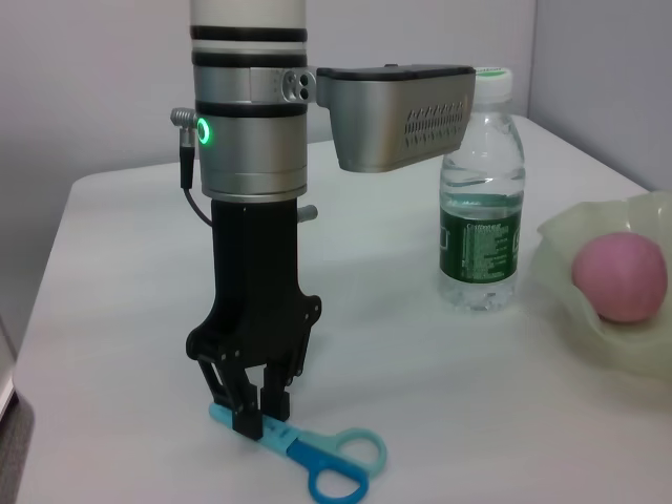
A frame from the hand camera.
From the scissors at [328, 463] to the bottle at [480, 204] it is 8.1 in.
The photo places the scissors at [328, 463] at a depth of 14.8 in.
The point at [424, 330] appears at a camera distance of 19.1 in.
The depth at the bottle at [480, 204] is 17.8 in.
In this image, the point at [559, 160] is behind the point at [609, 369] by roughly 12.5 in.
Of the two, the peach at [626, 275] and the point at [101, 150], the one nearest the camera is the peach at [626, 275].
